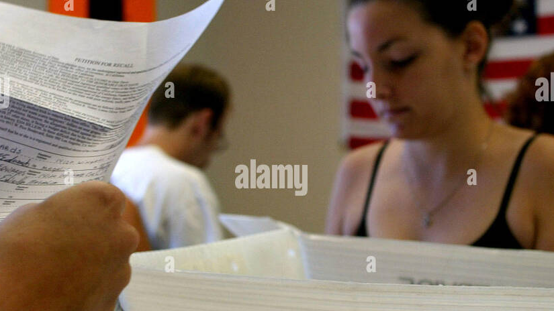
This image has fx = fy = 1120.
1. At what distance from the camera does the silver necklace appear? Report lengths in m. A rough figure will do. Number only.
1.4
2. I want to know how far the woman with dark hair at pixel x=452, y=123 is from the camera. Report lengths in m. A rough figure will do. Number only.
1.4
